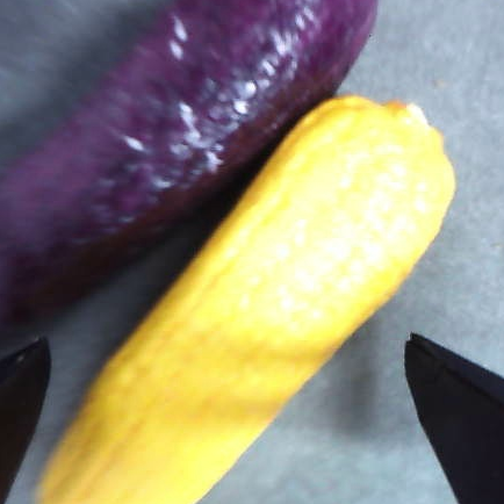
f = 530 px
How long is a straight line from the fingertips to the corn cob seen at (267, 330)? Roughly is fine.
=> That's about 3 centimetres.
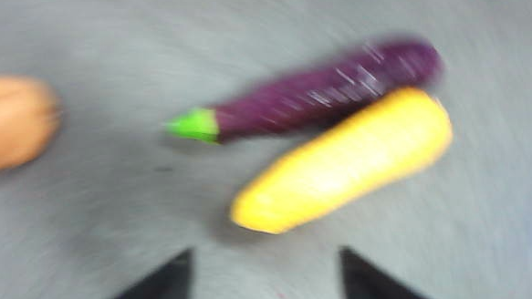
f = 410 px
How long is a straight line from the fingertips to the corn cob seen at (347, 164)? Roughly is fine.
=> That's about 12 centimetres.
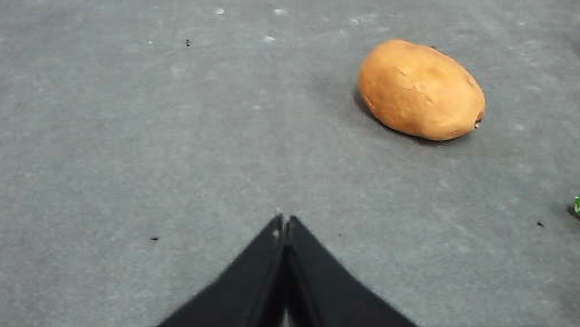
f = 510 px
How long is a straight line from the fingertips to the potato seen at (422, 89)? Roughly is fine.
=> That's about 23 centimetres.
